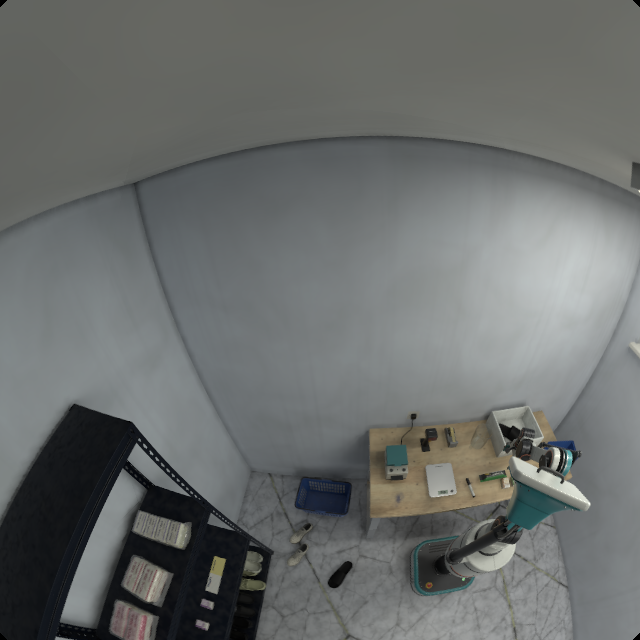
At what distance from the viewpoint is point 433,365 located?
1345 mm

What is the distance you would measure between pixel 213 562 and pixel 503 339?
2.097 m

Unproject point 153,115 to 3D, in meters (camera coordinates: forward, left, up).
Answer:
(0.226, 0.212, 0.260)

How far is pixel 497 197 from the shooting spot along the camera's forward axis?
854mm

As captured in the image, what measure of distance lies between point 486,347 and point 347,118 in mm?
1277

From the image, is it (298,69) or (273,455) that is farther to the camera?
(273,455)

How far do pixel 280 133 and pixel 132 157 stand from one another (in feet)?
1.319

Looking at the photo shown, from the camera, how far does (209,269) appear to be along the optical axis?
1168 mm

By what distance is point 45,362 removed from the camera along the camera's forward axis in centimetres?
55.6

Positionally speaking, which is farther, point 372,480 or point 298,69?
point 372,480

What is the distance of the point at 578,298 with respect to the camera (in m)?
1.013

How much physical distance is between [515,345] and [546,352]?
0.963 ft

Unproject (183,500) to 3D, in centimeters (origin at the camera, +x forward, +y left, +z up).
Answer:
(90.4, 60.7, -80.2)

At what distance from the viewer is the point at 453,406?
151.4 centimetres

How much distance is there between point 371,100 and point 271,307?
3.326 feet

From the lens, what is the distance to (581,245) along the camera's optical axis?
86.4 centimetres

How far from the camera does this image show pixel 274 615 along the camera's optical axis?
3.593ft

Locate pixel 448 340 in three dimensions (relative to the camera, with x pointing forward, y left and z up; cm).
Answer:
(125.0, -64.6, -10.3)

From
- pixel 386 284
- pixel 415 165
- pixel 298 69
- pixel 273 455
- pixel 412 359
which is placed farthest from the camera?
pixel 273 455

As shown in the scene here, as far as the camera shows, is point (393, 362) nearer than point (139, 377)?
No

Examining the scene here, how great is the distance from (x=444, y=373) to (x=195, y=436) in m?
1.543

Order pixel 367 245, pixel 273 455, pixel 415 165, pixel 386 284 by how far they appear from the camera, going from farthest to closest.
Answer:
pixel 273 455
pixel 386 284
pixel 367 245
pixel 415 165

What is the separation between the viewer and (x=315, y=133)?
699 millimetres
